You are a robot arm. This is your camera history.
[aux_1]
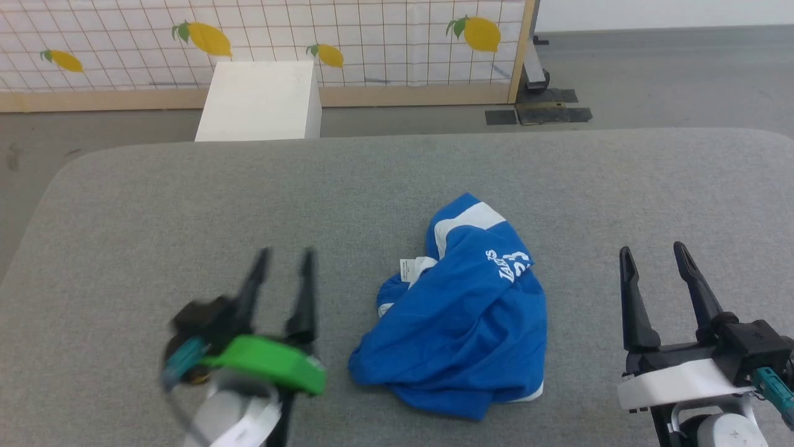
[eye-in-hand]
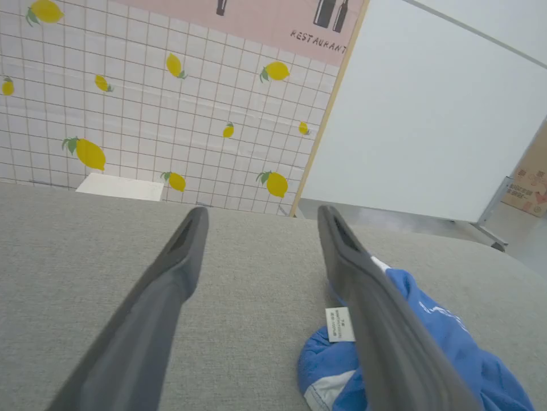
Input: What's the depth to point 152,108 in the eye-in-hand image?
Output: roughly 751 mm
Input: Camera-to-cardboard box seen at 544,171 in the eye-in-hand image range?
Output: roughly 2217 mm
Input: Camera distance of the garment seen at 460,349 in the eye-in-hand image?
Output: roughly 215 mm
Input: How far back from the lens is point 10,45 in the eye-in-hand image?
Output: roughly 592 mm
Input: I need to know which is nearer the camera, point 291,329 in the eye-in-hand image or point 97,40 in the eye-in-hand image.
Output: point 291,329 in the eye-in-hand image
